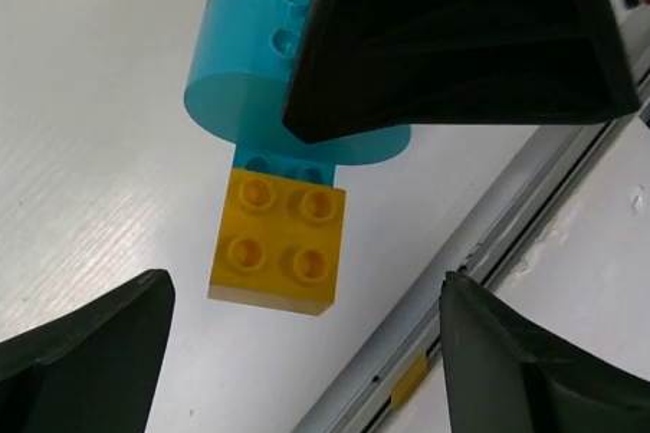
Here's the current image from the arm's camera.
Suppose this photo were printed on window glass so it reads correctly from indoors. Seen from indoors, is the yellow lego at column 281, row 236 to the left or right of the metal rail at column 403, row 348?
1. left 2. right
1
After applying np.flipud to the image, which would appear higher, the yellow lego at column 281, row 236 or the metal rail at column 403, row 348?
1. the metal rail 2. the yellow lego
1
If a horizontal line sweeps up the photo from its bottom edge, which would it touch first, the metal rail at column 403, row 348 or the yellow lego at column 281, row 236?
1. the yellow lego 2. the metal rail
2
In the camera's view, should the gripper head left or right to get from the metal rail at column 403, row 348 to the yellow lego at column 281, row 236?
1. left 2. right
1
